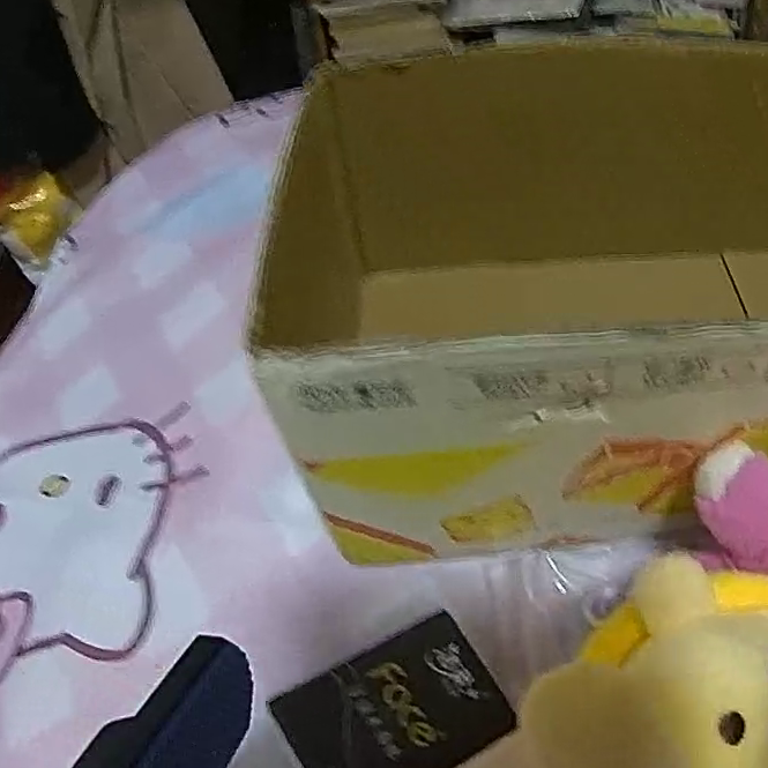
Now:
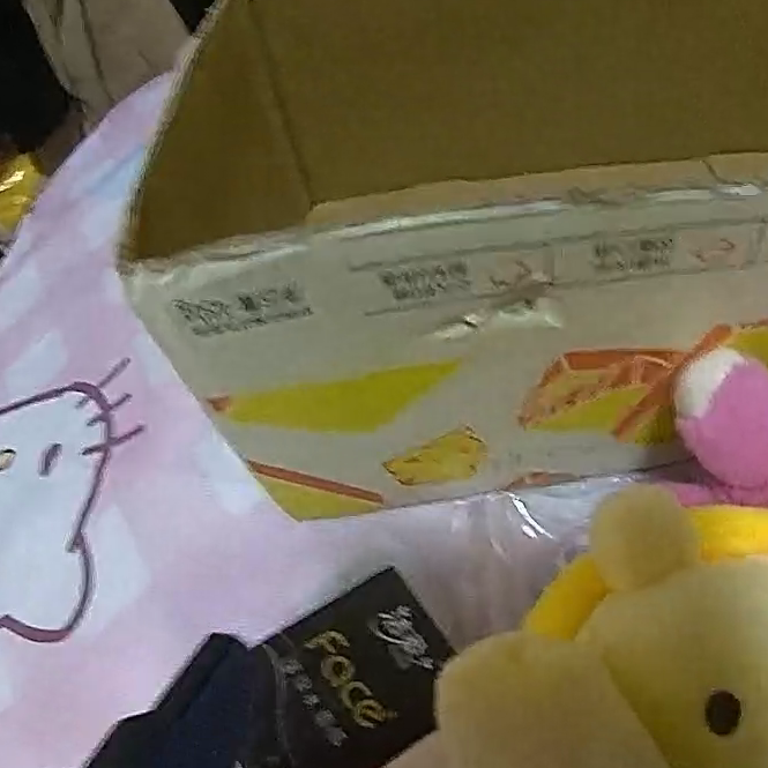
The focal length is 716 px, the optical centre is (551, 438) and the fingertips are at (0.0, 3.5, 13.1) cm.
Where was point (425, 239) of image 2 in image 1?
[517, 354]
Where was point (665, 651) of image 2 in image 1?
[691, 680]
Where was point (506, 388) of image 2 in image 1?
[555, 467]
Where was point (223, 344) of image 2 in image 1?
[331, 420]
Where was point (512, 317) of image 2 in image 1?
[572, 414]
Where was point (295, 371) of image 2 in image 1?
[386, 445]
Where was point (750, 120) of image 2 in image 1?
[764, 223]
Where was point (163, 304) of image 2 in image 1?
[287, 384]
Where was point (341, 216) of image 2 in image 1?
[404, 298]
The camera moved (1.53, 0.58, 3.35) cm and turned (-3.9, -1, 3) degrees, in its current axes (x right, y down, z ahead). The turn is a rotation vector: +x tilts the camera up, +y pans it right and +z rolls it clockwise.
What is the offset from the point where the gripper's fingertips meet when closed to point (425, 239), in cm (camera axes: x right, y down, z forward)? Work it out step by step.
Match in image 1: (517, 354)
Lens distortion: small
With the camera's turn undone = (517, 354) rotated by (3.9, 1, -3) degrees = (524, 306)
Disparity in x = 524 − 425 = 99 px
Pixels from centre = 524 − 551 = -27 px
Depth = (focal length × move right − pixels from centre × move ahead) / disparity = (716 × 1.53 − (-27) × 3.35) / 99 = (1095.48 − (-90.45)) / 99 = 1185.93 / 99 = 12.0 cm
Right of the camera ≈ -2.2 cm
Down from the camera ≈ -3.5 cm
Offset = (right, down, depth) − fingertips = (-2.2, -3.5, 12.0) − (0.0, 3.5, 13.1) = (-2.2, -7.0, -1.1) cm
Between the fingers? no
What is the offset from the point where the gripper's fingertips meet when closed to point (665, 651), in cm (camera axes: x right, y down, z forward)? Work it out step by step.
Match in image 1: (691, 680)
Lens distortion: too large to triangulate
Depth by eye ≈ 9.8 cm
Right of the camera ≈ 1.6 cm
Down from the camera ≈ 3.1 cm
Offset = (right, down, depth) − fingertips = (1.6, 3.1, 9.8) − (0.0, 3.5, 13.1) = (1.6, -0.4, -3.3) cm
Between the fingers? maybe
